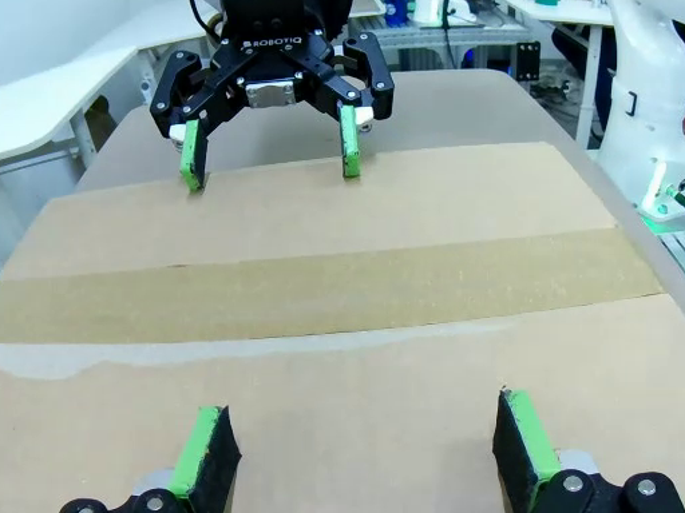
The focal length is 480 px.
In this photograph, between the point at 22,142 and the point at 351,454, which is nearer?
the point at 351,454

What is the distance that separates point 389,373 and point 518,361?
46 millimetres

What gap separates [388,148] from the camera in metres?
0.509

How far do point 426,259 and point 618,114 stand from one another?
536 millimetres

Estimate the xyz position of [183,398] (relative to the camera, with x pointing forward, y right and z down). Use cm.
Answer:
(17.0, -6.0, 5.3)

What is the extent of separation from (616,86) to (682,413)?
23.04 inches

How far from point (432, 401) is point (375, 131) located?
43.5 centimetres

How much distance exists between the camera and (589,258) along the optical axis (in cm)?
19.5

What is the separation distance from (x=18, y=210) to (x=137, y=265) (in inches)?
70.15

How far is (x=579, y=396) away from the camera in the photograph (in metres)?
0.144

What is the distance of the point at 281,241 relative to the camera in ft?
0.784

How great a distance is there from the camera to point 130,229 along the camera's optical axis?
264mm

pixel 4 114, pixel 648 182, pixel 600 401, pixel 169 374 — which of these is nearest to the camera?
pixel 600 401

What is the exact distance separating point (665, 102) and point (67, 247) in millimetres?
672

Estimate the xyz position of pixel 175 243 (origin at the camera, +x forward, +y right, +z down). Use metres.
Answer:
(0.248, -0.089, -0.007)

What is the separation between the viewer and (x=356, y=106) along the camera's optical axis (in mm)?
253

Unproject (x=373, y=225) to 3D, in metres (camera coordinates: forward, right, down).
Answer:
(0.239, 0.016, -0.016)

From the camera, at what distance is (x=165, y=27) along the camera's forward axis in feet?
5.257

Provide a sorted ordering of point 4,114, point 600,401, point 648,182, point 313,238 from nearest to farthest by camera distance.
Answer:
point 600,401
point 313,238
point 648,182
point 4,114

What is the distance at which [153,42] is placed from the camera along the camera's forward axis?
1.422 meters

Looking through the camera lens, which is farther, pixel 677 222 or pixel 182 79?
pixel 677 222

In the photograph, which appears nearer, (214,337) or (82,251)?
(214,337)

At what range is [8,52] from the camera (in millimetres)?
1648
